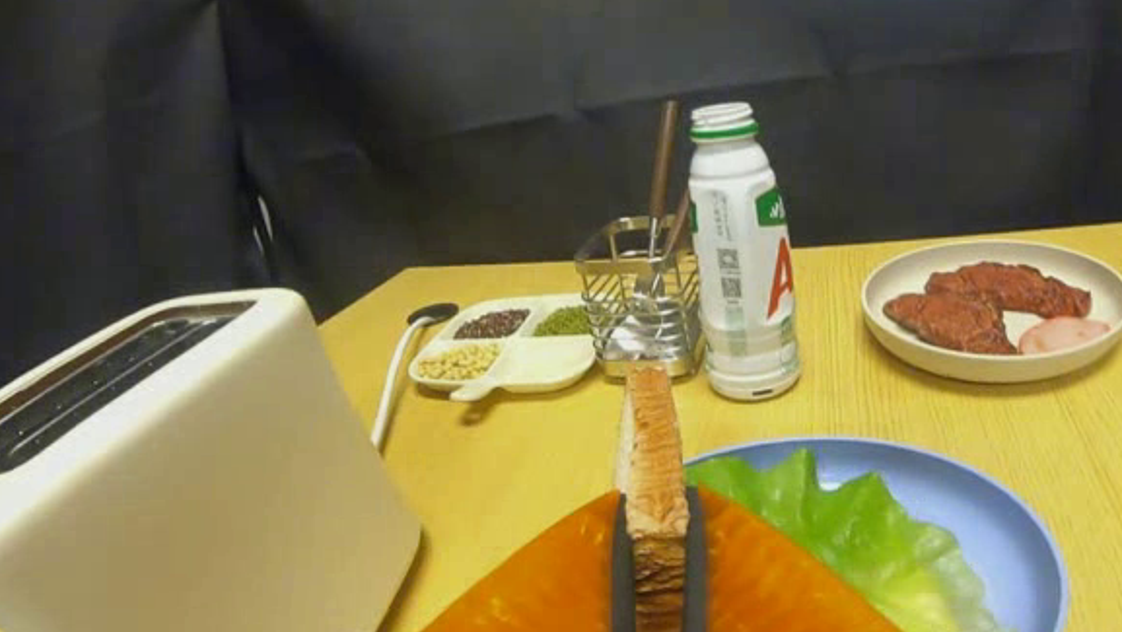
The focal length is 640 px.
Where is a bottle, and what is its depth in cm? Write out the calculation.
Position in the image: (739, 257)
Opposite edges: (697, 255), (789, 246)
Apparent size = √((789 − 697)² + (255 − 246)²) = 92 px
Physical size ≈ 5.5 cm
Distance = focal length × physical size / apparent size = 640 × 5.5 / 92 = 38.3 cm
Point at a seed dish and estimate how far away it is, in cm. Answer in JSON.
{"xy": [504, 345], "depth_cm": 49.3}
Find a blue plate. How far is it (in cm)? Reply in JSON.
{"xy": [1014, 543], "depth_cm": 20.1}
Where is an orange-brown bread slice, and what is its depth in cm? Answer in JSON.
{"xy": [559, 597], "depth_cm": 9.2}
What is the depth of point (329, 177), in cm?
83.9
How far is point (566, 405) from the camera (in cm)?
42.3
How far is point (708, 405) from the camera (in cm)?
40.1
